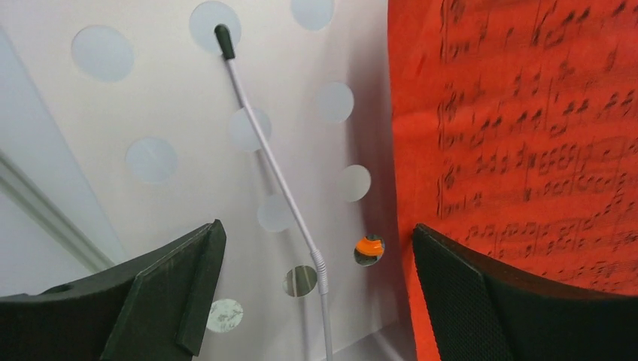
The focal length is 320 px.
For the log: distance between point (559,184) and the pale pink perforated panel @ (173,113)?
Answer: around 176 millimetres
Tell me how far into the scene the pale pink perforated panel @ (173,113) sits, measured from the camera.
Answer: around 129 millimetres
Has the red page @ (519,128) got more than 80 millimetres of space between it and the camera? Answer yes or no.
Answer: yes
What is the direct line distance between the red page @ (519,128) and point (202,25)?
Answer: around 136 millimetres
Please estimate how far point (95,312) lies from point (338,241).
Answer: around 121 millimetres
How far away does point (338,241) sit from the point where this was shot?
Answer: around 172 millimetres
